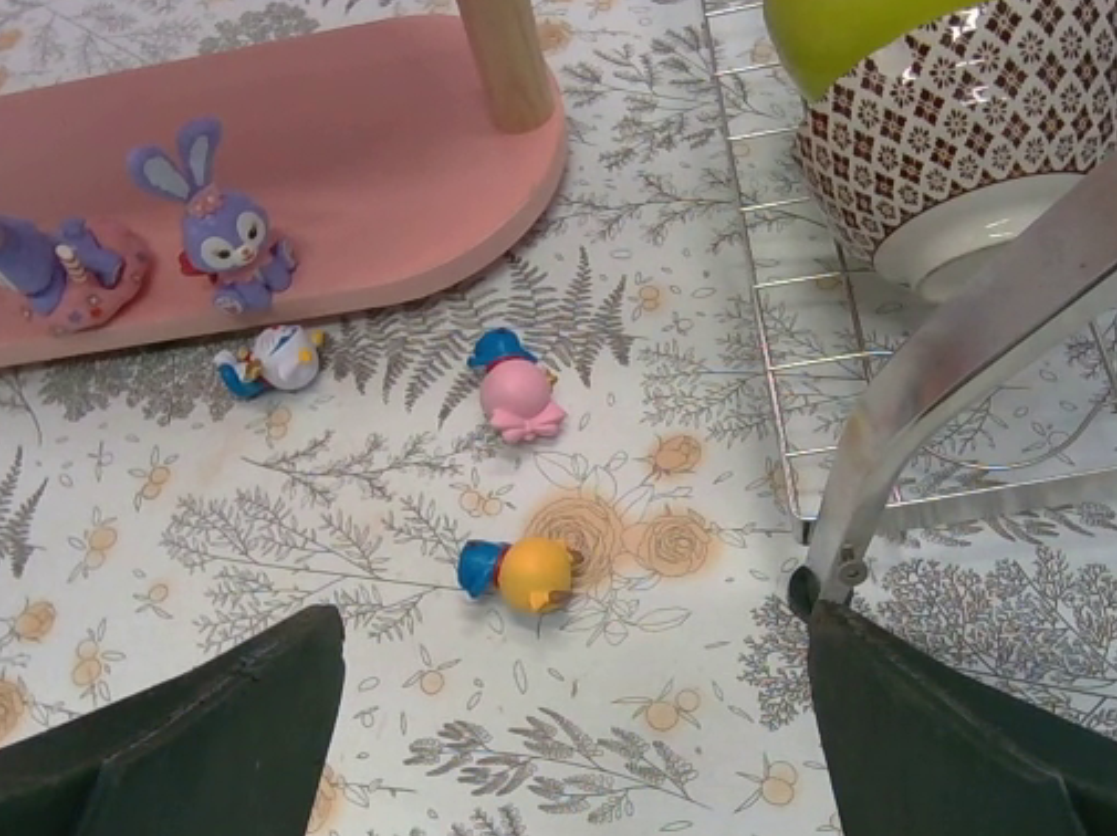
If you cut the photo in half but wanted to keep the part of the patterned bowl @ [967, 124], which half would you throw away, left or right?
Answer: left
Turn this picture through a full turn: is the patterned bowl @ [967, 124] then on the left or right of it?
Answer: right
